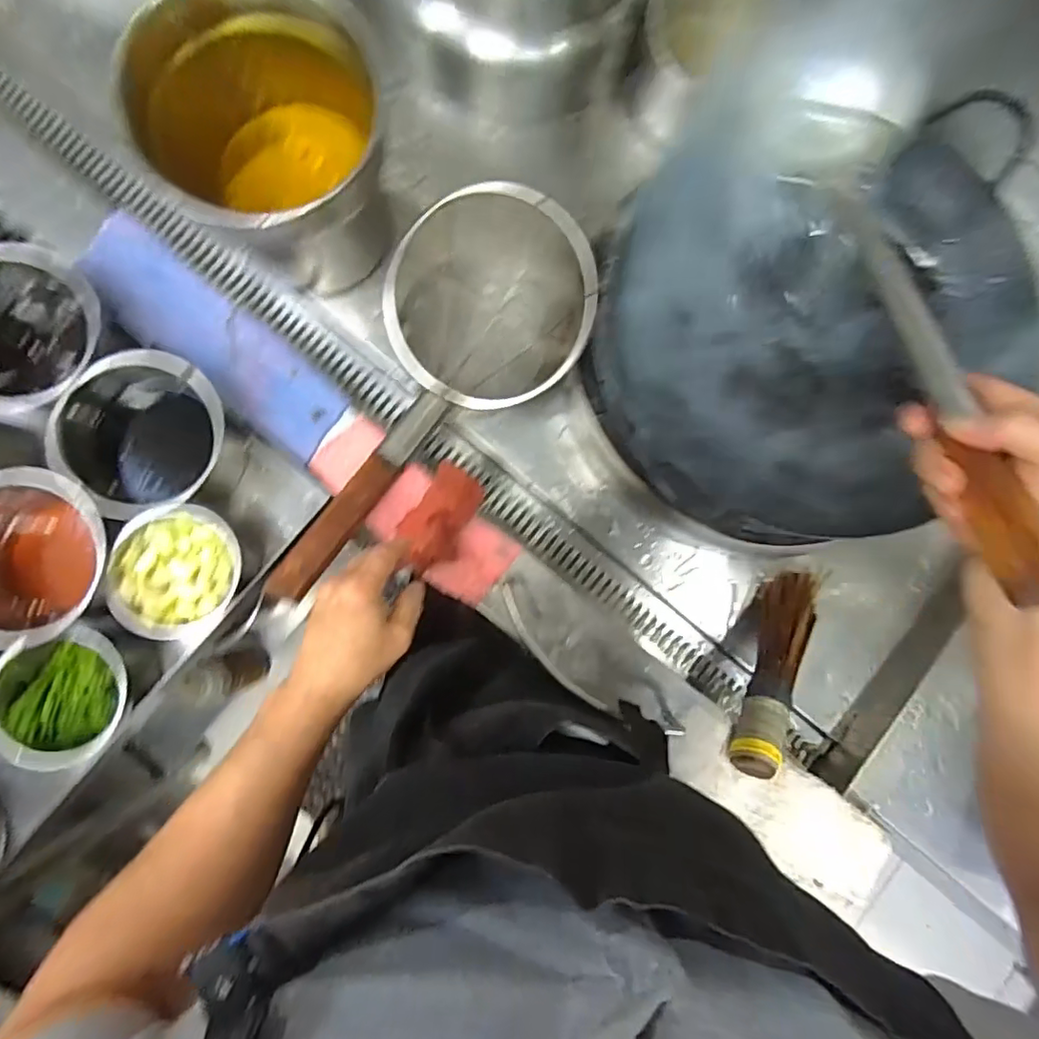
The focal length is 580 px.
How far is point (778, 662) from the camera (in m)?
0.64
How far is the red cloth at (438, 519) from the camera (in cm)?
61.7
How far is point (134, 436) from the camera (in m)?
0.56
